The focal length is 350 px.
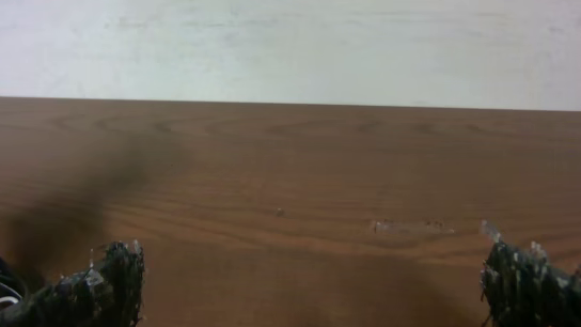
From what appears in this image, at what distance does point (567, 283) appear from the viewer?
68 mm

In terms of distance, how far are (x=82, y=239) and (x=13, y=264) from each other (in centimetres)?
5.8

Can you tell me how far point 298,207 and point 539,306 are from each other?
1.038 feet

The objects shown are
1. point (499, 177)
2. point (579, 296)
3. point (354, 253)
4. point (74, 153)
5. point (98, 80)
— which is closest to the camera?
point (579, 296)

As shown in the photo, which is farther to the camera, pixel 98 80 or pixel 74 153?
pixel 98 80

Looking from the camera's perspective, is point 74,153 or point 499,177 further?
point 74,153

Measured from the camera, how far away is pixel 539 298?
0.072 metres

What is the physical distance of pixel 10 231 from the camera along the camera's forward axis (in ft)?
1.246

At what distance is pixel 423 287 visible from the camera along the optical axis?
28.7cm

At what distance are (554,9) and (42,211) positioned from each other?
0.730 metres

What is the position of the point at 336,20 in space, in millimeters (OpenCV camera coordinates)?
(75, -229, 545)

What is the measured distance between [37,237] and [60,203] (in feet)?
0.188

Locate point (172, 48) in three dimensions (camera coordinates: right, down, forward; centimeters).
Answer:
(-21.1, -20.6, 62.1)

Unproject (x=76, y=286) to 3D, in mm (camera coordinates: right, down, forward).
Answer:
(-44, 25, 73)

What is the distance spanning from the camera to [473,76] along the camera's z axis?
0.548 meters

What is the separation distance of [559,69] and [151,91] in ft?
2.326

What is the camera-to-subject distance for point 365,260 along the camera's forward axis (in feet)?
1.038

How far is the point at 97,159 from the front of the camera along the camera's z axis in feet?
1.632

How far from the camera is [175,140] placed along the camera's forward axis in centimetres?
53.6

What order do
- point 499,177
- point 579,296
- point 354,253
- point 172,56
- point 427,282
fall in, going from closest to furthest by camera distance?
point 579,296 < point 427,282 < point 354,253 < point 499,177 < point 172,56

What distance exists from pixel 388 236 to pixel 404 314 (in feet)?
0.275

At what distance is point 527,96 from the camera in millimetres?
548

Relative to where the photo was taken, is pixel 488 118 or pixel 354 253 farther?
pixel 488 118
